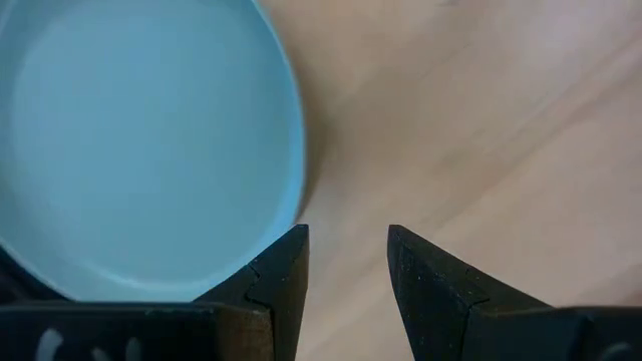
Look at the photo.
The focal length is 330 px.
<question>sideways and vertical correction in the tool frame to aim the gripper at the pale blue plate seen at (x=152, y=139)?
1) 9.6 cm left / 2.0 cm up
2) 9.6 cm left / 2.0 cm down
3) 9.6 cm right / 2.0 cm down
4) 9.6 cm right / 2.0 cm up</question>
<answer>1</answer>
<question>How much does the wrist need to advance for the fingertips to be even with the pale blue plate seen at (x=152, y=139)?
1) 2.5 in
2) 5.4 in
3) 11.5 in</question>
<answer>1</answer>
